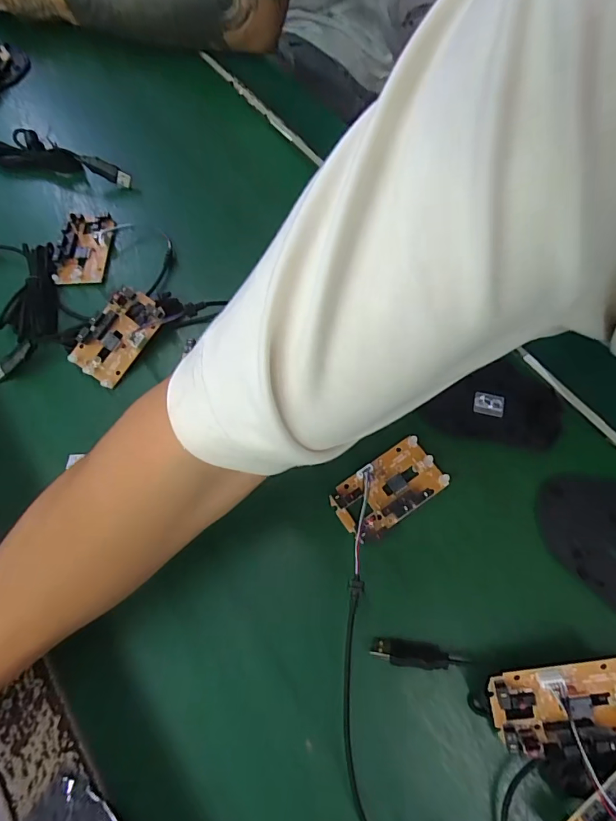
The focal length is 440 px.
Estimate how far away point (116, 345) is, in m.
0.351
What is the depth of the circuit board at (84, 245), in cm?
40.7
